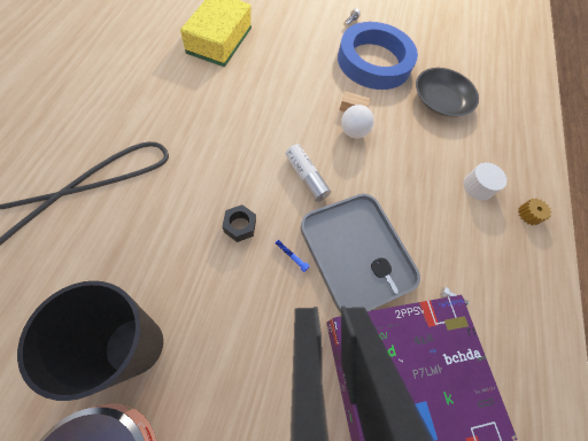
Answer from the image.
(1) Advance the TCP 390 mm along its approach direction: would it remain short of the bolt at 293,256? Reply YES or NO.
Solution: NO.
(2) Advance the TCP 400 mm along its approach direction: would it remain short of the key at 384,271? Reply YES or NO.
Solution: NO.
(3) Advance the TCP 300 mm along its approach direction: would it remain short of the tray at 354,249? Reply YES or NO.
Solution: NO.
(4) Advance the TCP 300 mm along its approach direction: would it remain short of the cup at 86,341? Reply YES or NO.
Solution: NO.
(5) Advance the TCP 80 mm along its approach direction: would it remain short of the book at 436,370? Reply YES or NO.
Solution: YES.
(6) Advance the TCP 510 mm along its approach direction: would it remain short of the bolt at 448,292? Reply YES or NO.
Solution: NO.
